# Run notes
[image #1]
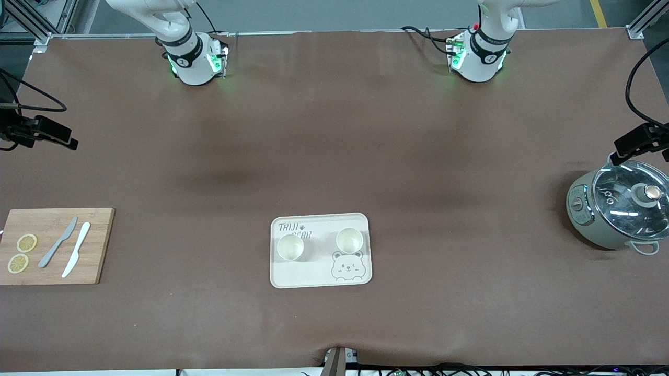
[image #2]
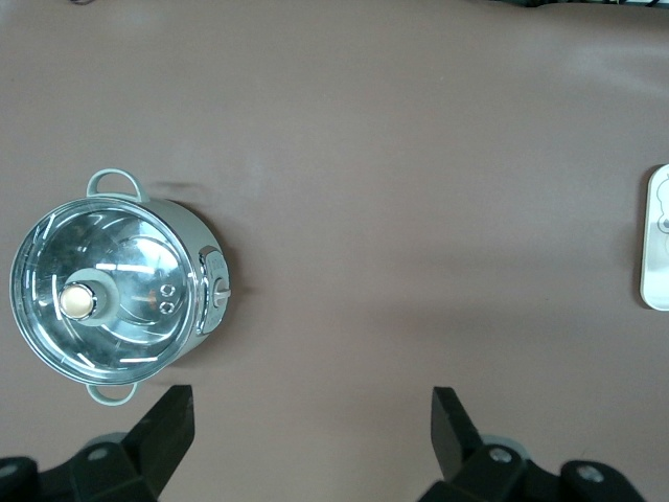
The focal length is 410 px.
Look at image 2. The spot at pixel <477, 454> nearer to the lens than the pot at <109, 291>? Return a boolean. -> true
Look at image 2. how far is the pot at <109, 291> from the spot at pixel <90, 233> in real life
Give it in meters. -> 0.129
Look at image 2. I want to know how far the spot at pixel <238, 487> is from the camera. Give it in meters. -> 0.666
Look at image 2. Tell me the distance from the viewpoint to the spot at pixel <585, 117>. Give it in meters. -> 0.600
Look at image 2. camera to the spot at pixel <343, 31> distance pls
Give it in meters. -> 0.602
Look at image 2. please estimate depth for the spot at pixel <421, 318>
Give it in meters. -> 0.633
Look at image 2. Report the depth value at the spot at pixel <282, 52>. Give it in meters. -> 0.607
